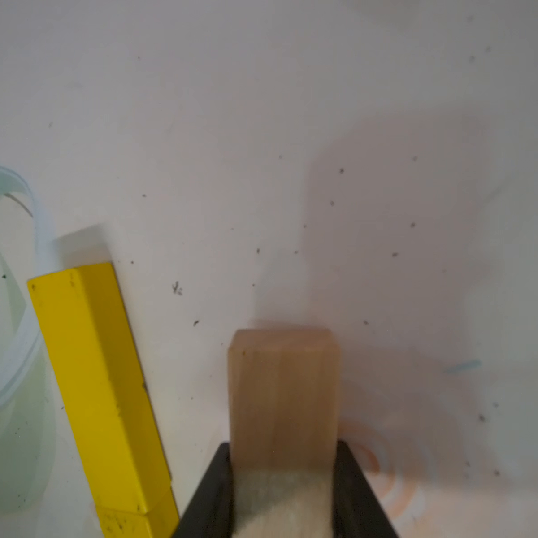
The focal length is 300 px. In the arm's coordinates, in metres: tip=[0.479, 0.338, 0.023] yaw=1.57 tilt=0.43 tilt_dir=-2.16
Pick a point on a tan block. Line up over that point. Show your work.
Tan block: pixel (283, 396)
Spot straight below the gripper: (283, 452)
Offset right in the image ≈ 0.004 m
Offset up in the image ≈ 0.026 m
Image right, in the arm's axes = (cos(yaw), sin(yaw)) = (cos(1.57), sin(1.57)) = (0.001, 1.000)
Image up, in the arm's axes = (-sin(yaw), cos(yaw)) = (-1.000, 0.001)
Move = offset right × image right + offset up × image up = 0.004 × (0.001, 1.000) + 0.026 × (-1.000, 0.001) = (-0.026, 0.004) m
New position = tip + move = (0.479, 0.338) + (-0.026, 0.004) = (0.453, 0.342) m
Length of the move = √((-0.026)² + 0.004²) = 0.026 m
Lined up before the move (within 0.02 m)? 0.026 ≥ 0.02, so no
